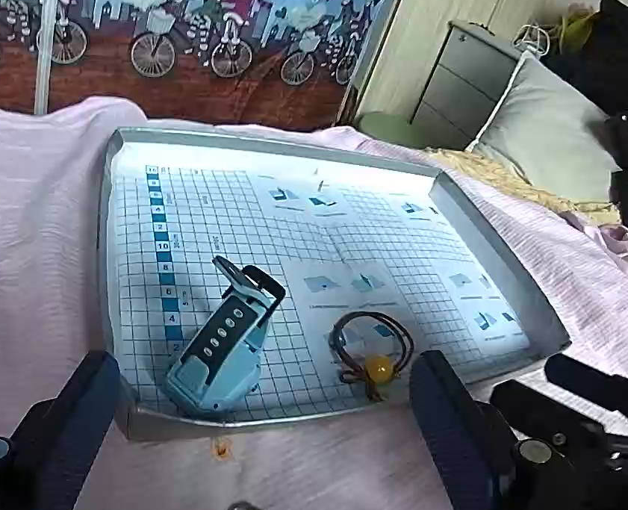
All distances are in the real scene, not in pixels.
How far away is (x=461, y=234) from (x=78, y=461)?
45.3 cm

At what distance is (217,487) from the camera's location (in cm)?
20.9

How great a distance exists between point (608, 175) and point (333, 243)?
0.75 metres

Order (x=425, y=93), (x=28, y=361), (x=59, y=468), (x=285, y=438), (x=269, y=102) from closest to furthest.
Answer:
1. (x=59, y=468)
2. (x=28, y=361)
3. (x=285, y=438)
4. (x=269, y=102)
5. (x=425, y=93)

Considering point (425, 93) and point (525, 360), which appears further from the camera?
point (425, 93)

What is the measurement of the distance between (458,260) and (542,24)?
1.38 m

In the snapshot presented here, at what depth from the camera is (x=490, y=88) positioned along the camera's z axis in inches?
44.83

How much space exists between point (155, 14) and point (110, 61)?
137 millimetres

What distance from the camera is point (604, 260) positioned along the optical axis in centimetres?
53.9

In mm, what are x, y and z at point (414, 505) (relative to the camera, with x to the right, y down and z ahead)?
(62, 145, 235)

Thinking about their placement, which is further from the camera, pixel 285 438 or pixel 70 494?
pixel 285 438

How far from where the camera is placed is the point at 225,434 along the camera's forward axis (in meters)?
0.23

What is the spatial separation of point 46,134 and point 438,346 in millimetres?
379

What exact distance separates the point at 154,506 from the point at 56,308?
0.12m

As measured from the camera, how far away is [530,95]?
0.89 metres

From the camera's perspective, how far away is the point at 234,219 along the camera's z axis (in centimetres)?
35.1

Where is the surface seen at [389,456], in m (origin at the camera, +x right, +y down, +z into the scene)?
(0.048, 0.121, 0.255)

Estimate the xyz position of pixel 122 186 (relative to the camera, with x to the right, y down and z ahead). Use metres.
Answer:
(-0.150, -0.054, 0.336)

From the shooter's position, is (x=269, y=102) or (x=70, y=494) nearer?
(x=70, y=494)

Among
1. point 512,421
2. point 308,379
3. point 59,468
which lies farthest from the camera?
point 308,379

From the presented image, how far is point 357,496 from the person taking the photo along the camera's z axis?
0.23 m

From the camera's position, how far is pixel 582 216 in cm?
68.8

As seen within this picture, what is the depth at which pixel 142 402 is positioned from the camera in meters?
0.22
